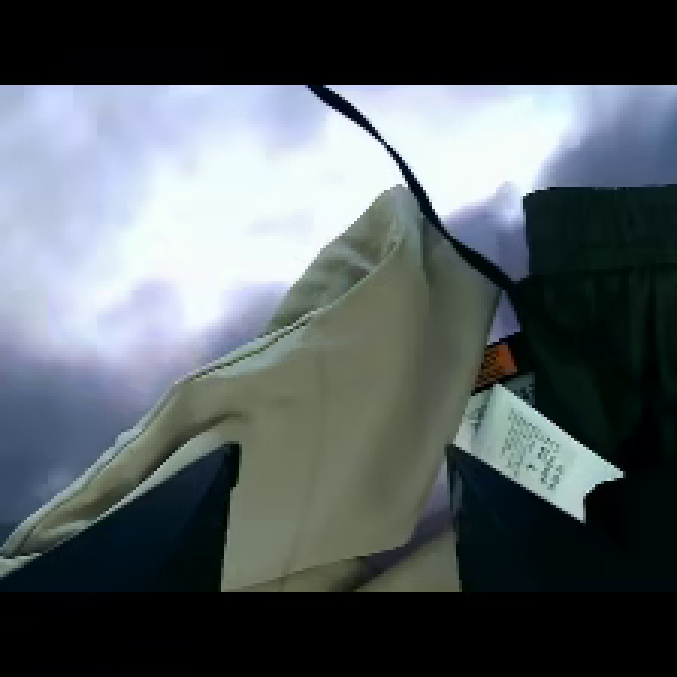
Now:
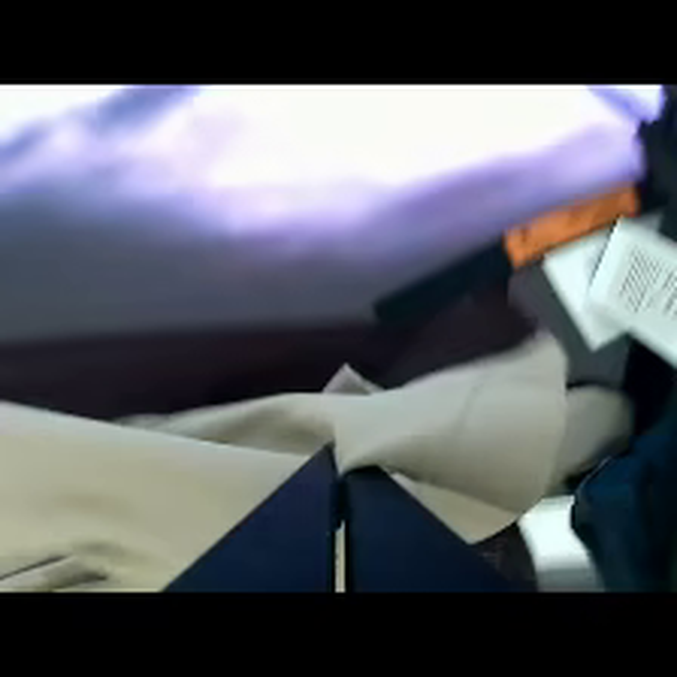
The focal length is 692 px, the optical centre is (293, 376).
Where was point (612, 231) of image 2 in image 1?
[490, 389]
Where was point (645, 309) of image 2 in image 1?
[522, 470]
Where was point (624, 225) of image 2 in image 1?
[500, 385]
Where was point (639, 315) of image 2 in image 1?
[517, 474]
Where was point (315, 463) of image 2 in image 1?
on the gripper
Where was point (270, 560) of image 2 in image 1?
on the gripper
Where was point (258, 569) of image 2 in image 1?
on the gripper
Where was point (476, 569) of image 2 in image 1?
on the gripper
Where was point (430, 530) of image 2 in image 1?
on the gripper
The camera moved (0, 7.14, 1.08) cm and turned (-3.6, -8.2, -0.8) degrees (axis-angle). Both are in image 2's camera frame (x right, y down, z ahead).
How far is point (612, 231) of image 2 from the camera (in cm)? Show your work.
Match in image 1: (490, 389)
Lens distortion: small
With the camera's turn undone = (490, 389) rotated by (3.6, 8.2, 0.8) degrees = (603, 349)
Parallax in y = 349 − 231 = 118 px
Pixels from centre = 349 − 376 = -27 px
Depth = (focal length × move down − pixels from centre × move ahead) / parallax = (692 × 7.14 − (-27) × 1.08) / 118 = (4940.88 − (-29.16)) / 118 = 4970.04 / 118 = 42.1 cm
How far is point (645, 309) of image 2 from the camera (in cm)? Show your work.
Match in image 1: (522, 470)
Lens distortion: small
With the camera's turn undone = (522, 470) rotated by (3.6, 8.2, 0.8) degrees = (635, 434)
Parallax in y = 434 − 309 = 125 px
Pixels from centre = 434 − 376 = 58 px
Depth = (focal length × move down − pixels from centre × move ahead) / parallax = (692 × 7.14 − 58 × 1.08) / 125 = (4940.88 − 62.64) / 125 = 4878.24 / 125 = 39.0 cm
